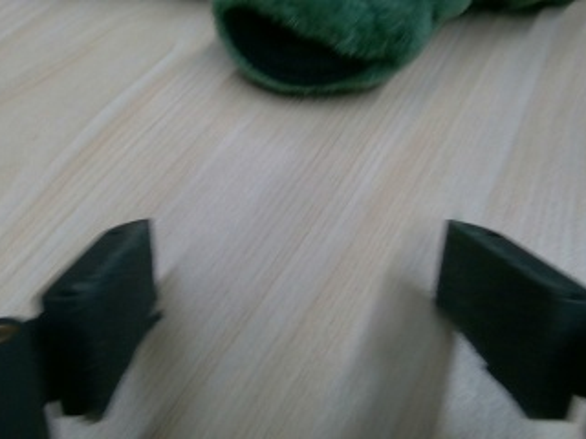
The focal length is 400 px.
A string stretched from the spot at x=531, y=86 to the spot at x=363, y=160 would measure 7 cm.
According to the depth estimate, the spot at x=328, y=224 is 12 cm from the camera.
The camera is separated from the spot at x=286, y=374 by 10 cm.
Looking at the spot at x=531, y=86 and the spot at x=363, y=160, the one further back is the spot at x=531, y=86.
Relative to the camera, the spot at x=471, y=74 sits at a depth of 15 cm.
